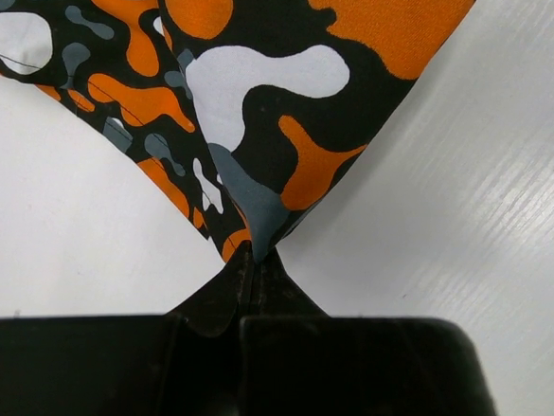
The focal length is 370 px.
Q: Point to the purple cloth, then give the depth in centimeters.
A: No purple cloth visible
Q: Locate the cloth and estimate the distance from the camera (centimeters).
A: (251, 216), 12.0 cm
